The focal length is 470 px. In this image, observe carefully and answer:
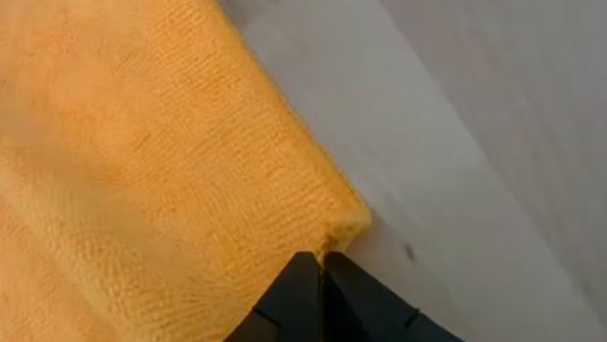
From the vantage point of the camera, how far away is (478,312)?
0.325 feet

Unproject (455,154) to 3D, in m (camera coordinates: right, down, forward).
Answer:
(0.034, -0.004, 0.110)

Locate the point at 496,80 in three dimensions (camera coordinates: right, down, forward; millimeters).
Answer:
(44, -21, 111)

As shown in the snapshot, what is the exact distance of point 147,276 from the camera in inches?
4.93

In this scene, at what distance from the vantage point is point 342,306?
3.18 inches

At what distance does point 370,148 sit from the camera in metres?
0.116

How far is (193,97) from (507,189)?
0.087 metres

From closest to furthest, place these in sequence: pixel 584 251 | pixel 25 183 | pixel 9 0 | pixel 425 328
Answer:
pixel 425 328 < pixel 584 251 < pixel 25 183 < pixel 9 0

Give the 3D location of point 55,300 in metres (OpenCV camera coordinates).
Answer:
(-0.075, 0.039, 0.134)

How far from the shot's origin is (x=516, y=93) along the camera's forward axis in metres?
0.109

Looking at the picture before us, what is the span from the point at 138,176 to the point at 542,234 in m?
0.106

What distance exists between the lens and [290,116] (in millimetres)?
126

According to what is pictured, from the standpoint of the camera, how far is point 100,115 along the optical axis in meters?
0.147

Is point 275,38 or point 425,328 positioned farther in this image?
point 275,38

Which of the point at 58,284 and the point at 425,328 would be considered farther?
the point at 58,284

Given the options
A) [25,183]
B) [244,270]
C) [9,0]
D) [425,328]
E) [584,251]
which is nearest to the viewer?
[425,328]

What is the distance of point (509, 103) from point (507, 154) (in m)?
0.012

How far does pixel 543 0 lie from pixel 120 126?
0.388ft

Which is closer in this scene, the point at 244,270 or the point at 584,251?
the point at 584,251

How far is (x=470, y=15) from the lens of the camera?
11.8cm

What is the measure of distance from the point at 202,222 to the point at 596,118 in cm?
9.6

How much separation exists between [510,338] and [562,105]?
0.167 ft

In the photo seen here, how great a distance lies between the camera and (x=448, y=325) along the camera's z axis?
0.328ft
